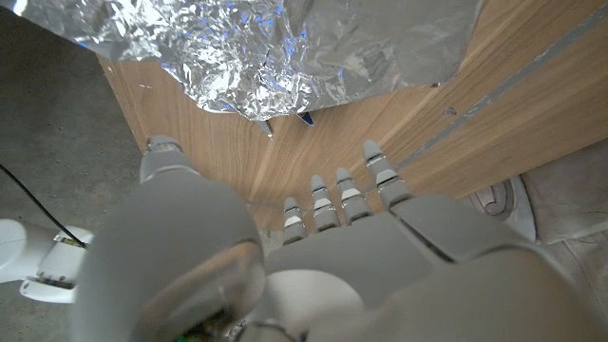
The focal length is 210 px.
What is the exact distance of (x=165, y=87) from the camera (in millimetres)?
267

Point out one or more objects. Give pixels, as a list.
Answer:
- foil [275,43]

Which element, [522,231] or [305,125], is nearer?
[305,125]

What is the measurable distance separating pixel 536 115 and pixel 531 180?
0.21 metres

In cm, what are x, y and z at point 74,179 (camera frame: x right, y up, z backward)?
(-71.4, -0.8, -67.2)

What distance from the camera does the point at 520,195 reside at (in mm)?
455

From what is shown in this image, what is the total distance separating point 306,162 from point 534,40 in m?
0.32

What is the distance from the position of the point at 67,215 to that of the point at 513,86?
1.04 m

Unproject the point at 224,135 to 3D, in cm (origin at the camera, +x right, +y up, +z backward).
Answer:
(-12.1, 6.1, -34.3)

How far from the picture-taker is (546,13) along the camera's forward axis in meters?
0.20

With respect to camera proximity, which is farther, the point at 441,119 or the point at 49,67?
the point at 49,67

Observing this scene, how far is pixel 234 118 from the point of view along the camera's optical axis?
0.31m

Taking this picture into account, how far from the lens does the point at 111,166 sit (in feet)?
2.39

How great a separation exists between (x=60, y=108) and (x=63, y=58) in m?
0.23

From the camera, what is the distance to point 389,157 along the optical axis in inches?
15.57

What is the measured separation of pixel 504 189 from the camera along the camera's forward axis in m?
0.48

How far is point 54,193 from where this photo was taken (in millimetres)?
636

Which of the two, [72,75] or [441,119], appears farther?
[72,75]
